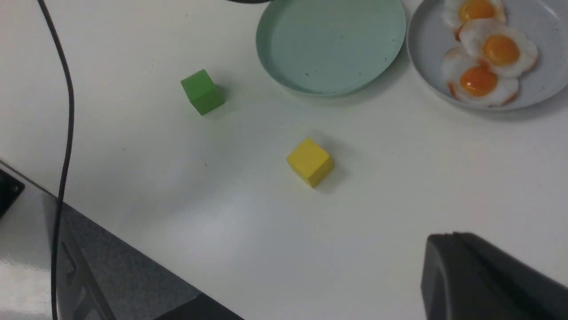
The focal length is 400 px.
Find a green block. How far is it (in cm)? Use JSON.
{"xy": [206, 98], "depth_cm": 49.3}
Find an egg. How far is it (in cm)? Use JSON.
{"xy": [478, 87], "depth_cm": 45.0}
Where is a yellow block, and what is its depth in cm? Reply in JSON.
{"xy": [310, 161], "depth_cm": 42.9}
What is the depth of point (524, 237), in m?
0.40
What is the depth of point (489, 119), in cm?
44.5
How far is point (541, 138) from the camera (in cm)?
42.7
